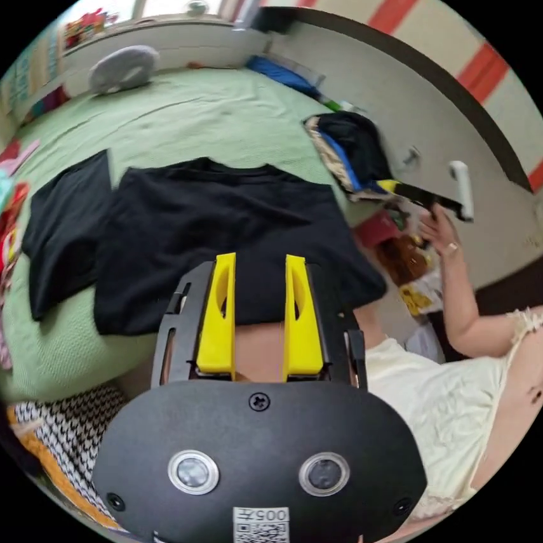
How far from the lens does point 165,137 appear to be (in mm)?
418

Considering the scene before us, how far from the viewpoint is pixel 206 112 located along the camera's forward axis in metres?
0.52

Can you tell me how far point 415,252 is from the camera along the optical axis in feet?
3.69

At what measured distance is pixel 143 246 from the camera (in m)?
0.32

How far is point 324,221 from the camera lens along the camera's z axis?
0.49 meters

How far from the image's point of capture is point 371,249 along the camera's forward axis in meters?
1.42

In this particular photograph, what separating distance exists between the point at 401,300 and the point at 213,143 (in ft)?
5.81

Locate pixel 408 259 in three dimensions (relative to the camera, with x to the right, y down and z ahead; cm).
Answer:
(110.8, -8.8, 119.1)

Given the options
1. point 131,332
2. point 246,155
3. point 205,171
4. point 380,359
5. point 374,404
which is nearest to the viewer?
point 374,404

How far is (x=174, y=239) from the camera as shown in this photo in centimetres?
35.1

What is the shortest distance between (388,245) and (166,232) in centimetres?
154.4

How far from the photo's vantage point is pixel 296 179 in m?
0.52

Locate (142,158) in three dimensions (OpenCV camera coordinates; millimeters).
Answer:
(-373, -327, 369)

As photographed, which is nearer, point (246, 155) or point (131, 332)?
point (131, 332)

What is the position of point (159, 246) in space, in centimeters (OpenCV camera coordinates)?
(-24.2, -5.2, 33.5)

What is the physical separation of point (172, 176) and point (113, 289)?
313mm

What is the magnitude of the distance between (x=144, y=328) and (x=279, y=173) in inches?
21.53

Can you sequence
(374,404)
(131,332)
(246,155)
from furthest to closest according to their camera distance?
(246,155) > (131,332) > (374,404)

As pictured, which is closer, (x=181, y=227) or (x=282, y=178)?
(x=181, y=227)

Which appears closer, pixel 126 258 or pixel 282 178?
pixel 126 258

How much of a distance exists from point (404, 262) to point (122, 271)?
1.69 meters

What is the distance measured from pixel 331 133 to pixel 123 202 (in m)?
0.70

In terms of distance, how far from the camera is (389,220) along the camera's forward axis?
1.07 meters
